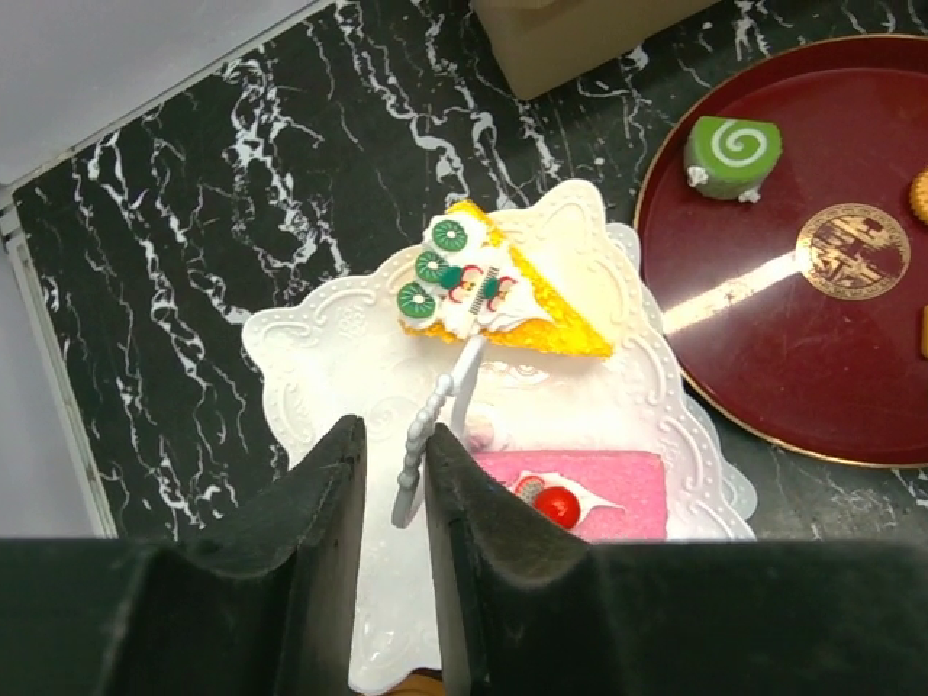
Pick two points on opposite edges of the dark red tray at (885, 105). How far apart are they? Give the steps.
True size ≈ 29.9 cm
Opposite edges: (831, 41), (831, 458)
Size in the image = 458 - 41 = 417 px
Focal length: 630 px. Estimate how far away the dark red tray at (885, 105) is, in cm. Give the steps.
Depth = focal length × true size / size in the image = 630 × 29.9 / 417 = 45.2 cm
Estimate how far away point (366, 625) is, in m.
0.224
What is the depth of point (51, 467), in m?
0.568
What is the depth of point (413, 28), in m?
0.548
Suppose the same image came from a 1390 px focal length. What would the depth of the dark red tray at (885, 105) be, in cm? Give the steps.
Depth = focal length × true size / size in the image = 1390 × 29.9 / 417 = 99.7 cm
